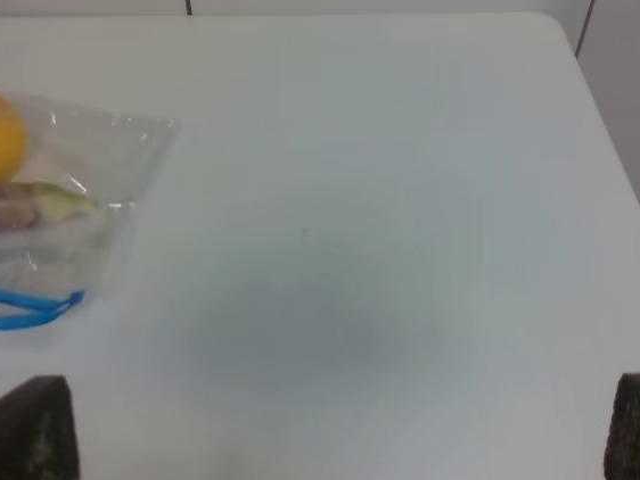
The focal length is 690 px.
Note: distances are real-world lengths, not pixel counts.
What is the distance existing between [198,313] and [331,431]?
11.7 cm

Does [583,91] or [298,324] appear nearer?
[298,324]

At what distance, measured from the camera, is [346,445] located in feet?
1.221

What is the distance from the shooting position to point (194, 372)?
406 mm

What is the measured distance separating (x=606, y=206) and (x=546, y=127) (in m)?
0.097

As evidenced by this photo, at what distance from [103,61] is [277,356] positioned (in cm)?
35.6

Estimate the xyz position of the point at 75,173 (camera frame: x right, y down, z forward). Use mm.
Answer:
(-183, -50, 524)

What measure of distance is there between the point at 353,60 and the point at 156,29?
19.3cm

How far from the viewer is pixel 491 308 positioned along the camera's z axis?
0.437 metres

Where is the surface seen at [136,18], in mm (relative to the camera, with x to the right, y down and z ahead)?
(-177, -214, 678)

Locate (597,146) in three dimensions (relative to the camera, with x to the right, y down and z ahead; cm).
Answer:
(21.9, -7.4, 55.3)

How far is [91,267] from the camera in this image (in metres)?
0.463

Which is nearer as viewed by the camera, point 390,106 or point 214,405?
point 214,405

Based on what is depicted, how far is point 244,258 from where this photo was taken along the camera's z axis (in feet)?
1.537

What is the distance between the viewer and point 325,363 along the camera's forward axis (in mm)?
409

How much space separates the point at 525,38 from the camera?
2.196ft

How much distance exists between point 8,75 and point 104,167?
15.5 centimetres

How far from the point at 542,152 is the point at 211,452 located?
1.126ft

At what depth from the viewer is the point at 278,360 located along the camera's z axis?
0.411m

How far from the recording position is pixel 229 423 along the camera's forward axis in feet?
1.255

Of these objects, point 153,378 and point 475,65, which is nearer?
point 153,378
